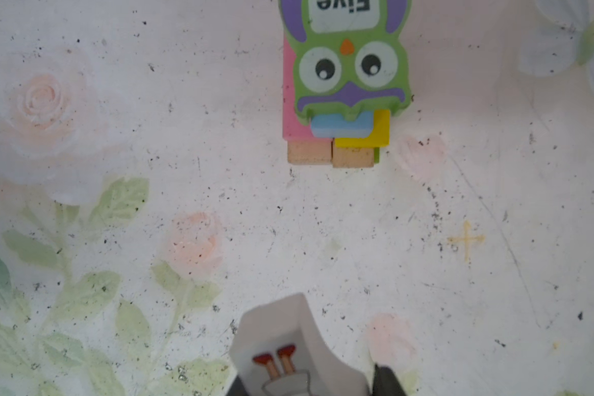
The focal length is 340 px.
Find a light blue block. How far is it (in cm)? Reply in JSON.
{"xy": [330, 125], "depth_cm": 16.1}
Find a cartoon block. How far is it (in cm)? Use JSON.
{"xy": [347, 4], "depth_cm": 13.9}
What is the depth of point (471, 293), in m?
0.248
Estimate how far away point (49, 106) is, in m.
0.256
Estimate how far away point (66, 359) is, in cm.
26.1
